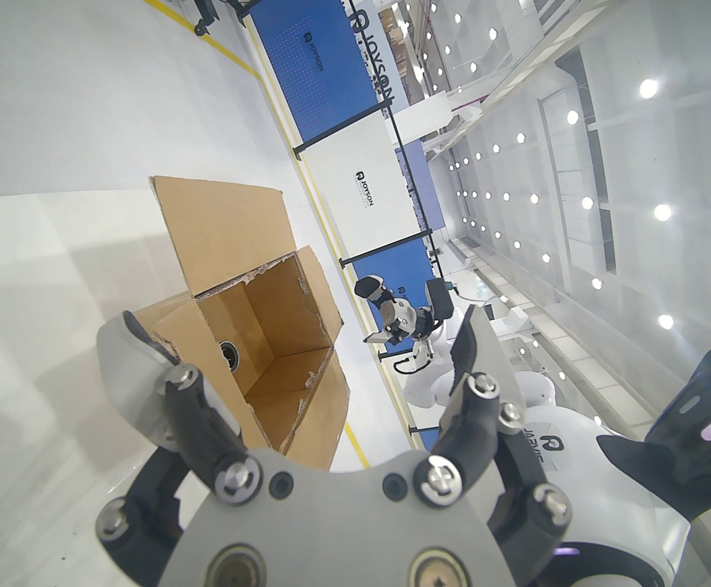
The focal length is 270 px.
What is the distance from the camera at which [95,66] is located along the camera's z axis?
3.270 ft

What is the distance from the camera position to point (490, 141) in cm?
662.7

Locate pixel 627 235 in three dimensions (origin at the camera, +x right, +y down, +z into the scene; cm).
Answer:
(482.0, -105.1, 410.8)

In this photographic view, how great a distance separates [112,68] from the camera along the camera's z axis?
107.6 cm

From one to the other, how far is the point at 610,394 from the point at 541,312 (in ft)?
7.940

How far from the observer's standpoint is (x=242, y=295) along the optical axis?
58.1 centimetres

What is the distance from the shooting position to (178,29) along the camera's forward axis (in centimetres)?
157.0

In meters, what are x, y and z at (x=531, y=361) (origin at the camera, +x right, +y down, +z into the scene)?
(4.578, 1.495, 6.183)

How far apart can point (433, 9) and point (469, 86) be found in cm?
230.7

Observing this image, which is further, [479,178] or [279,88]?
[479,178]

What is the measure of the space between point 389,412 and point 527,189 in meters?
6.002

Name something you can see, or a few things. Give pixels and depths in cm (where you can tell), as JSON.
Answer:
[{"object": "box", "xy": [223, 223], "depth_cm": 31.7}, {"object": "cylinder", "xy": [229, 354]}]

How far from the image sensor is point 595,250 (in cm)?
485.0

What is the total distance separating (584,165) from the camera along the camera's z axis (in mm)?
4480

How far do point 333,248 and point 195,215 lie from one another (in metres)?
2.910

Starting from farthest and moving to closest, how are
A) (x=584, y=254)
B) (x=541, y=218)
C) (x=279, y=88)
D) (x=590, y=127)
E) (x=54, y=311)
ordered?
(x=541, y=218)
(x=584, y=254)
(x=590, y=127)
(x=279, y=88)
(x=54, y=311)

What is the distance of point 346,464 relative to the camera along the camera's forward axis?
2.279 m

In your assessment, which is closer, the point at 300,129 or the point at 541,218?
the point at 300,129
